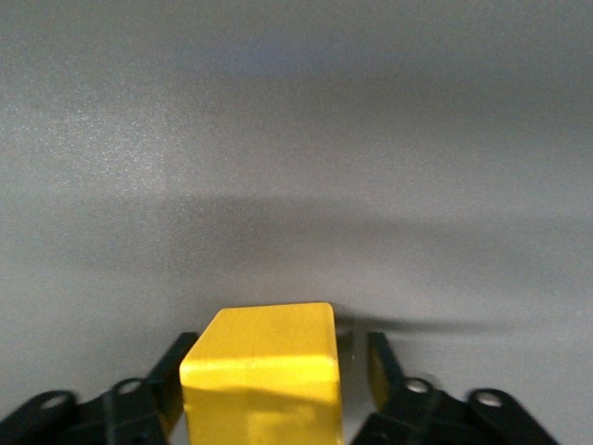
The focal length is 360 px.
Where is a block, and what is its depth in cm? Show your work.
Position in the image: (264, 372)
Opposite edges: (180, 380), (339, 373)
Apparent span = √((339 − 180)² + (380 − 373)²) = 159 px
Actual span ≈ 4.7 cm
Depth = focal length × actual span / apparent span = 360 × 4.7 / 159 = 10.6 cm
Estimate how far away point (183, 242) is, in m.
0.152
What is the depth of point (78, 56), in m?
0.145
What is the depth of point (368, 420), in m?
0.089
